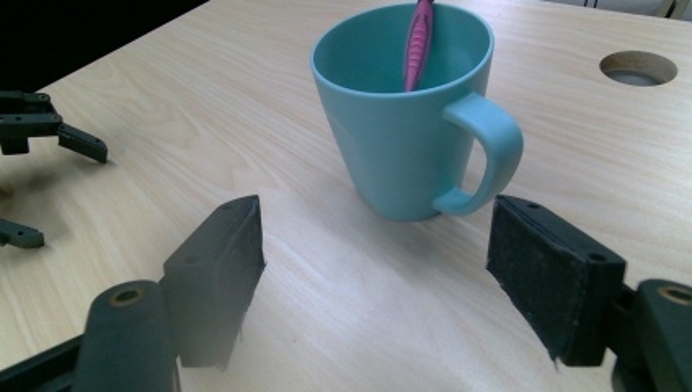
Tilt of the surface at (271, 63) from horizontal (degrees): 0
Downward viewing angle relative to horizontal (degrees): 49
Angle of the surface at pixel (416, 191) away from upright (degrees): 5
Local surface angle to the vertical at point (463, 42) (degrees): 5
